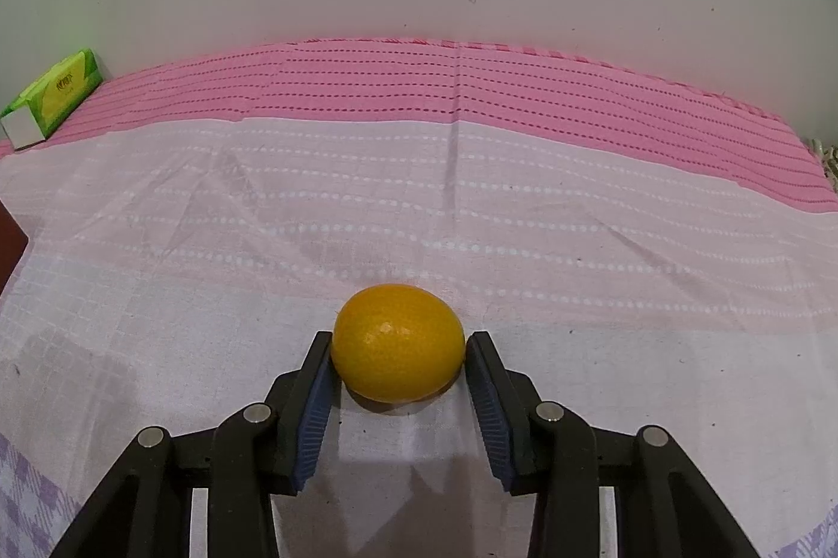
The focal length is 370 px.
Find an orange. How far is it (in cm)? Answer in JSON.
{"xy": [397, 342], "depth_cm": 10.0}
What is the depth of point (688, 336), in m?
0.121
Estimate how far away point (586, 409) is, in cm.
10.7
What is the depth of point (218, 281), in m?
0.144
